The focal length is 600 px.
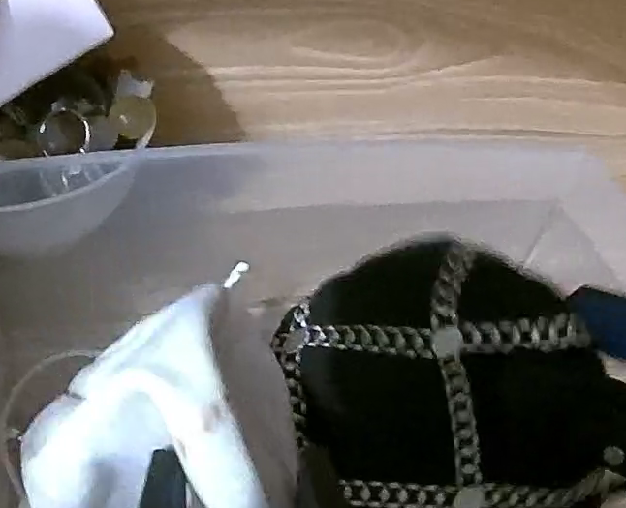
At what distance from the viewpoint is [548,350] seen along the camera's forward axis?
0.449 ft

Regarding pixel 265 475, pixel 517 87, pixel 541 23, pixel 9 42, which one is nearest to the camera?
pixel 265 475

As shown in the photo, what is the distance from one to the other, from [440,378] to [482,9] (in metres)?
0.257

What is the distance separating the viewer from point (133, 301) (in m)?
0.215

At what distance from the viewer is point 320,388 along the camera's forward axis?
14.0 cm

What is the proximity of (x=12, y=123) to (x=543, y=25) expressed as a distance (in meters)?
0.307

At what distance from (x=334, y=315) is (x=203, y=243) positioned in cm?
7.7

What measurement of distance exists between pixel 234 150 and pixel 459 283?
0.080 metres

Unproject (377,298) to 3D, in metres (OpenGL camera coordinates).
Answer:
(0.016, -0.011, -0.148)

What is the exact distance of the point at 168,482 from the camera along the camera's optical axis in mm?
99

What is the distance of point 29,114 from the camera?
0.627 feet

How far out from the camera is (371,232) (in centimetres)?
23.0

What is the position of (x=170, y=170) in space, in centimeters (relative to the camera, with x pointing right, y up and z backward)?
(-4.3, 2.6, -17.7)

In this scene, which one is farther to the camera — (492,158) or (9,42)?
(492,158)

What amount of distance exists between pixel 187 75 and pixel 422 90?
140mm

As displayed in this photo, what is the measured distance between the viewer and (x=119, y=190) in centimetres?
17.6

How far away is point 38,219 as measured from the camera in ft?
0.571

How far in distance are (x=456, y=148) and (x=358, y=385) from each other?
0.352 ft

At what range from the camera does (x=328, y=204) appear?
210mm

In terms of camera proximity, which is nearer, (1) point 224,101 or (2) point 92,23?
(2) point 92,23

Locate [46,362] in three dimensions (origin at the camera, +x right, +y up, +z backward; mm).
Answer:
(-92, -37, -189)

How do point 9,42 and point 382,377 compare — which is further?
point 9,42

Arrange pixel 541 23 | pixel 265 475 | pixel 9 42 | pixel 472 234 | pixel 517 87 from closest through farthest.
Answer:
1. pixel 265 475
2. pixel 9 42
3. pixel 472 234
4. pixel 541 23
5. pixel 517 87
